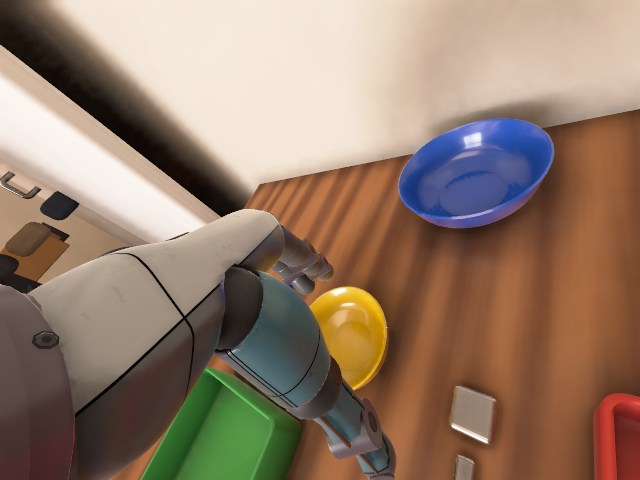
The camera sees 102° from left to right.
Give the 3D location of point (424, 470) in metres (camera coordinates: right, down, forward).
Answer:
(0.075, 0.164, 0.187)

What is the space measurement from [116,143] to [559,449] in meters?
0.69

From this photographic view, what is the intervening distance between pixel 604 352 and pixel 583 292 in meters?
0.04

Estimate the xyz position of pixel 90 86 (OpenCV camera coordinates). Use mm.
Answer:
(-512, -342, 583)

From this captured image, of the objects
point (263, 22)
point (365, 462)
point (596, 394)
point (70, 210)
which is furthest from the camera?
point (70, 210)

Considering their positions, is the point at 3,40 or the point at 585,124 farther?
the point at 3,40

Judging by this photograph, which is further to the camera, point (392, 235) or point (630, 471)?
point (392, 235)

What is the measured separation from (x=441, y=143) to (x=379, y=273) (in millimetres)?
172

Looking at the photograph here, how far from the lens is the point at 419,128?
1.156ft

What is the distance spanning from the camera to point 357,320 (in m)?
0.28

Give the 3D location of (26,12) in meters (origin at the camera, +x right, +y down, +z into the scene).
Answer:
(-0.521, -0.404, 0.464)

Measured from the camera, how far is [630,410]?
13.6cm

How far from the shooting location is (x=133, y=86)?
52.2 cm

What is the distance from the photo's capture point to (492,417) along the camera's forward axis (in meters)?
0.18

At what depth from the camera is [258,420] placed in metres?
0.28

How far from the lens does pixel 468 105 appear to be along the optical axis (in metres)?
0.30

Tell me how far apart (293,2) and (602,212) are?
0.36 meters

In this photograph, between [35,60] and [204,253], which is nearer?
[204,253]

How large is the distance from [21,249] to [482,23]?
137.0 cm

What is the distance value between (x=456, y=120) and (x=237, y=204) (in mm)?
653

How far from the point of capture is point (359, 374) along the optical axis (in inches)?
9.46

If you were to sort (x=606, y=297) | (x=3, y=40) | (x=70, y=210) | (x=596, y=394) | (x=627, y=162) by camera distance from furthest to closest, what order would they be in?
1. (x=70, y=210)
2. (x=3, y=40)
3. (x=627, y=162)
4. (x=606, y=297)
5. (x=596, y=394)

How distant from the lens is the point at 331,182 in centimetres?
47.2
